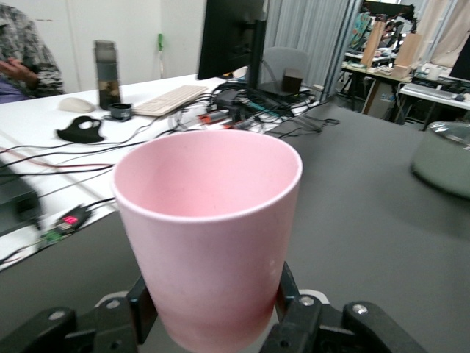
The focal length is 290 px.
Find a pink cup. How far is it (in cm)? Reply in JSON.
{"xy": [206, 198], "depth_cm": 14.2}
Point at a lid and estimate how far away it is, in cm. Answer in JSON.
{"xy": [454, 132], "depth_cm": 75.0}
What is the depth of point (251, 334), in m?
0.12
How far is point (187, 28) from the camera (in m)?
2.35
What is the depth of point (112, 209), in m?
0.54
